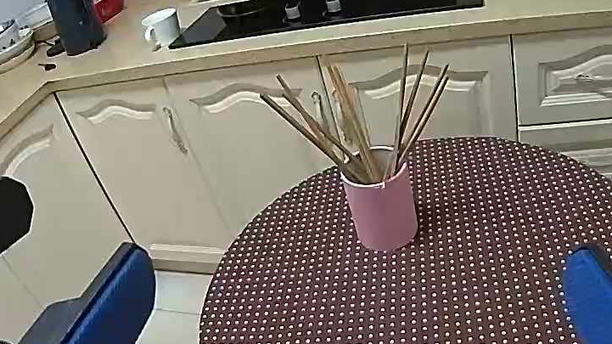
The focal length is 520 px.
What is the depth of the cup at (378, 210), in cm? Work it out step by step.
Physical size: about 7.6 cm
Opposite edges: (351, 216), (414, 203)
Size in pixels = sqrt((414 - 351)^2 + (216 - 203)^2) = 64 px
Depth = focal length * physical size / size in pixels = 520 * 7.6 / 64 = 61.8 cm
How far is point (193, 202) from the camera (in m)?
1.401
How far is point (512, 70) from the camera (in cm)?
101.7
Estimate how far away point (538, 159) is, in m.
0.722
